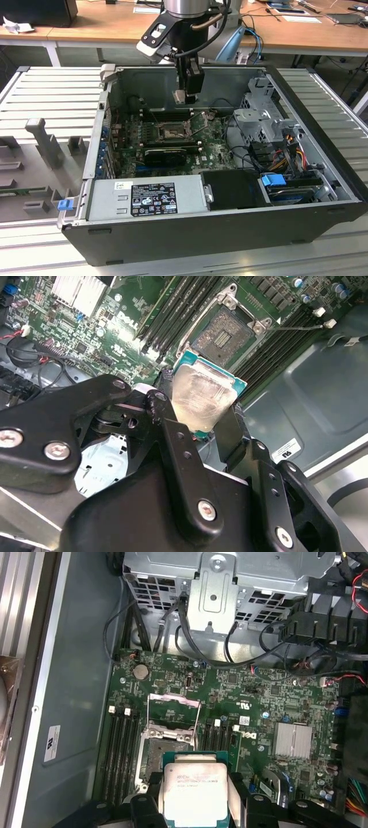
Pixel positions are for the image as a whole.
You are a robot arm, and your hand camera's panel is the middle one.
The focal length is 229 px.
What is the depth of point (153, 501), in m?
0.065
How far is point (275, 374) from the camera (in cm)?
29.7
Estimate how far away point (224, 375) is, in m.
0.141
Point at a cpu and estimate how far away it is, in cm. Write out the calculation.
Location: (201, 400)
Edges: (173, 370), (224, 412)
Span in pixels = √((224 − 173)² + (412 − 370)²) = 66 px
Actual span ≈ 4.4 cm
Depth = focal length × actual span / span in pixels = 229 × 4.4 / 66 = 15.3 cm
